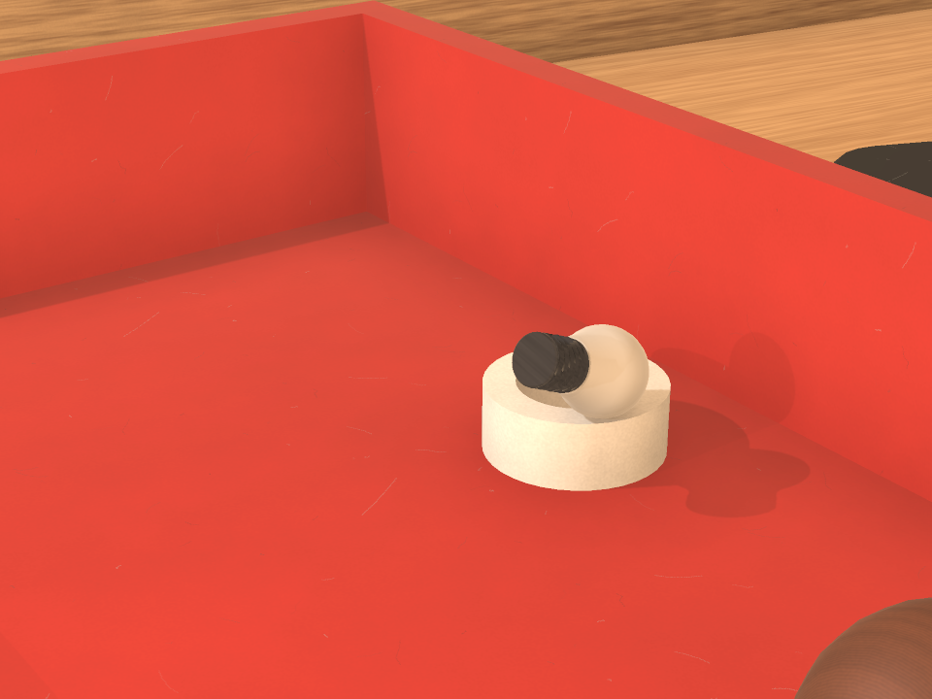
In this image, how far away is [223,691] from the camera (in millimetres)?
376

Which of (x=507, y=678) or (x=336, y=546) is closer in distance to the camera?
(x=507, y=678)

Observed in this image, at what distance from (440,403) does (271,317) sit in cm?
8.0

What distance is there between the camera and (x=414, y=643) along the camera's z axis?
1.290 ft

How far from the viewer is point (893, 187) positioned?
1.481 feet

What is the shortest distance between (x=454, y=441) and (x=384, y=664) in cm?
10.5

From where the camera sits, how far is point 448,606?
407 millimetres

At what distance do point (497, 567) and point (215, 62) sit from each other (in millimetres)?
236

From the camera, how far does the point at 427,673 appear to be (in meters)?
0.38

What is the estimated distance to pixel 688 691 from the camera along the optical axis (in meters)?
0.38

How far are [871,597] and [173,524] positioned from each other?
0.551ft

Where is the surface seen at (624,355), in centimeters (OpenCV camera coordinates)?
(3.9, 0.2, 43.8)

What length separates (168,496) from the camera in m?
0.45

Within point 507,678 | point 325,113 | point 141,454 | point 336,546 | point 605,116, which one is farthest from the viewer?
point 325,113

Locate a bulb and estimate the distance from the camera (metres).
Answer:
(585, 368), 0.431 metres

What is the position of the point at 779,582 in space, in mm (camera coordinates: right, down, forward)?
(73, 54, 416)

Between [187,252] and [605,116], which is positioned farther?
[187,252]

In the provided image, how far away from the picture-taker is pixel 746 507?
449 mm
